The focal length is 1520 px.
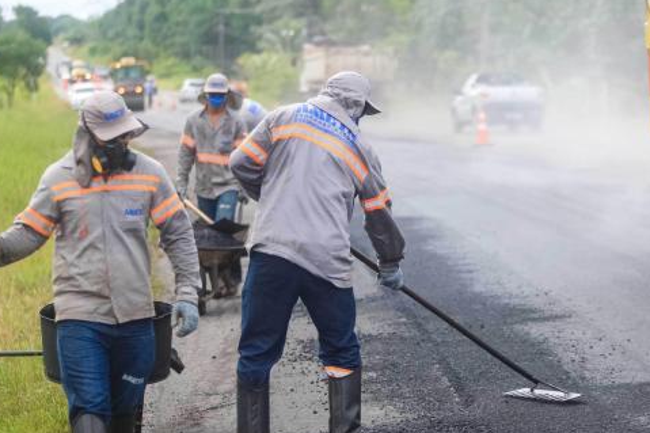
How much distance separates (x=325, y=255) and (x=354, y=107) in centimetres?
68

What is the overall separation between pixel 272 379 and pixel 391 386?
2.47ft

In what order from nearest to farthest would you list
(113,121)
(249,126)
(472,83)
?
(113,121), (249,126), (472,83)

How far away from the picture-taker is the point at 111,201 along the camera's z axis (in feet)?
18.6

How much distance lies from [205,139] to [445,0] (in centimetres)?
4678

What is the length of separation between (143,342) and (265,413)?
86 centimetres

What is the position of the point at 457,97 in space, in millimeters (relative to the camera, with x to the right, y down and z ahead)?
(3238, -2908, 37027)

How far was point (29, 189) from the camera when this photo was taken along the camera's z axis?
18.1 m

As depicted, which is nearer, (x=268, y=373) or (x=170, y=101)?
(x=268, y=373)

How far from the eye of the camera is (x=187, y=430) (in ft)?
23.8

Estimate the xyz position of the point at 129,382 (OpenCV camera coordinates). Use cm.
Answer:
(-75, 64, 585)

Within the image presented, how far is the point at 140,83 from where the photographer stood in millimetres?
74243

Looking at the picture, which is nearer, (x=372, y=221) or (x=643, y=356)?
(x=372, y=221)

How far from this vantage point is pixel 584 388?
7509mm

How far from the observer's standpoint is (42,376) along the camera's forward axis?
816cm

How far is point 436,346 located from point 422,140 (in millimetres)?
25333

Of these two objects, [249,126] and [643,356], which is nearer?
[643,356]

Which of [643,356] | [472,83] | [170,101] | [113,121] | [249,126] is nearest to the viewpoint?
[113,121]

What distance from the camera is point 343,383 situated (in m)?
6.63

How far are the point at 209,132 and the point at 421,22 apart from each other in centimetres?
5091

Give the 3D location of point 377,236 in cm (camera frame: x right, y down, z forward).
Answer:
(23, 9, 665)

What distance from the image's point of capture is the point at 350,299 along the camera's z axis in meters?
6.62

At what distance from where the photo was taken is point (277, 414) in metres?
7.46
